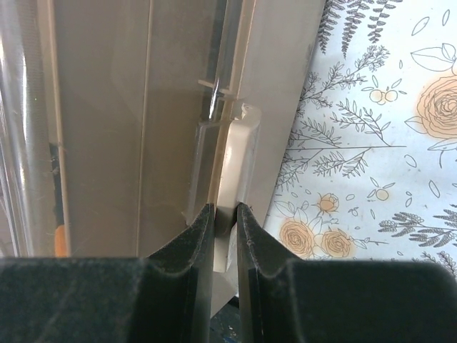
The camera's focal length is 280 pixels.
**Would the floral cloth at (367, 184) remain out ahead of the end effector after it moves 9 cm forward? True or false?**
false

**How far do I need to slide sideways to line up with the floral cloth? I need it in centimetres. Round it.**
right: 11 cm

